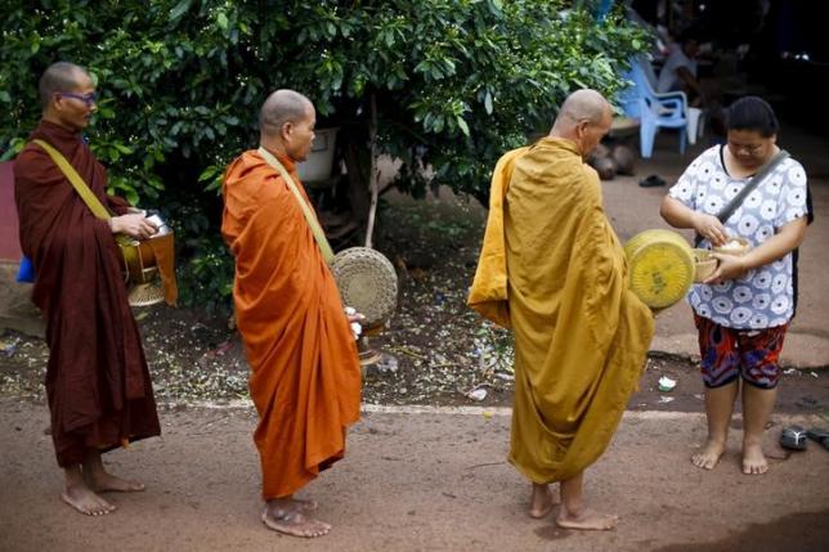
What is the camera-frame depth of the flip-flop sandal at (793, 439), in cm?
503.5
